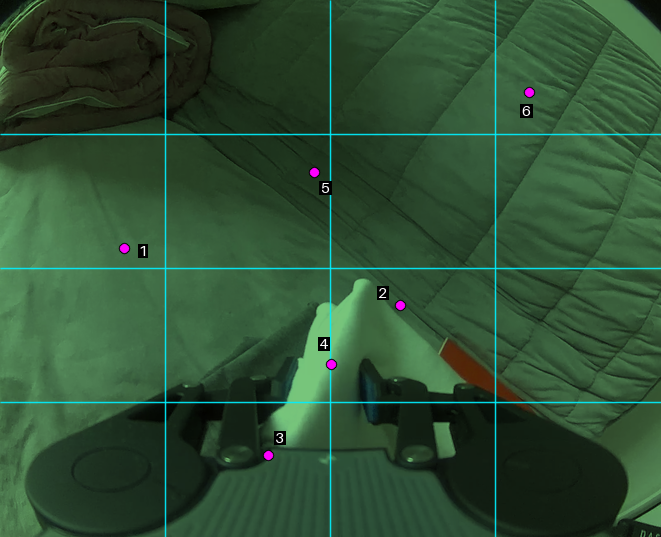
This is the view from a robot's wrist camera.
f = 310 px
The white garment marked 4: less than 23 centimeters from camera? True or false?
true
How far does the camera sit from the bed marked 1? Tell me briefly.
27.6 centimeters from the camera.
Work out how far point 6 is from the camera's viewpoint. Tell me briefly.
About 29.4 centimeters.
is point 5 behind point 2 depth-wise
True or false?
true
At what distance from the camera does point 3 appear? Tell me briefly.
Maybe 6.3 centimeters.
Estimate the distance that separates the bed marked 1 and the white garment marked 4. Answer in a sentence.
That's roughly 27.4 centimeters.
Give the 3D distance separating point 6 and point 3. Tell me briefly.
Looks like 48.8 centimeters.
